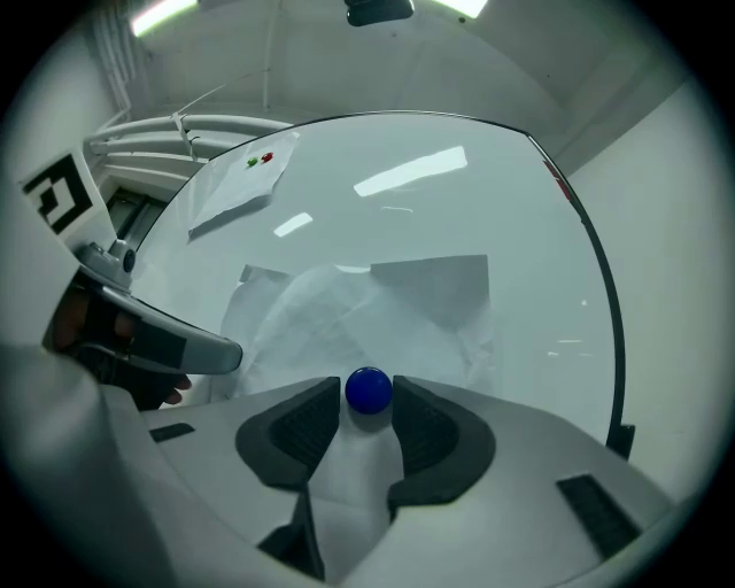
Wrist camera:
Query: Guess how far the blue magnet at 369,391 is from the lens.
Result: 10.0 centimetres.
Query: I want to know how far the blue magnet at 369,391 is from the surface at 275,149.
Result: 50.0 centimetres.
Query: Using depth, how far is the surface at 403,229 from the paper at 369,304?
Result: 8.0 centimetres.
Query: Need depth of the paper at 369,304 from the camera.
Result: 12.3 centimetres.
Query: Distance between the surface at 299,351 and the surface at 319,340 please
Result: 1.8 centimetres.
